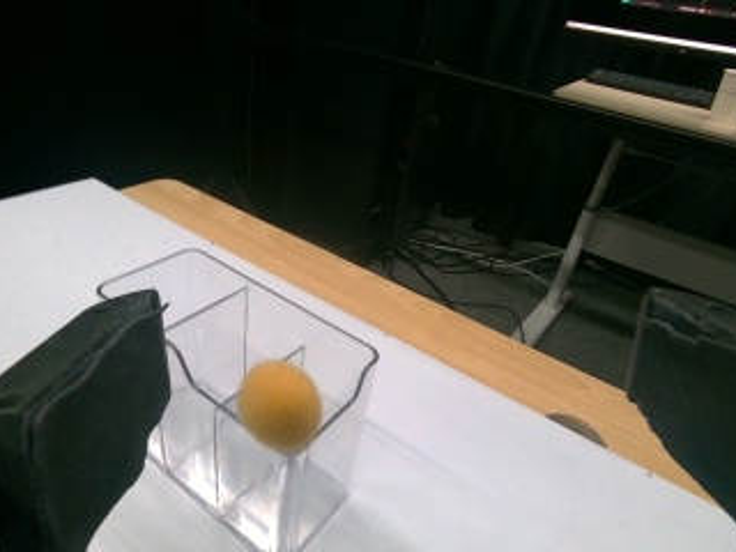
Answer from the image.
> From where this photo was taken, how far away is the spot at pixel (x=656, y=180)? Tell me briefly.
Maybe 65.1 inches.
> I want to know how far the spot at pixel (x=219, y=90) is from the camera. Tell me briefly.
Maybe 53.1 inches.
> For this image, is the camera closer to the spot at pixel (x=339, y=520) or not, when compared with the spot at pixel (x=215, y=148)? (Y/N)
Y.
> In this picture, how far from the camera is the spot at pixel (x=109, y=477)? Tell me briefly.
Maybe 2.7 inches.
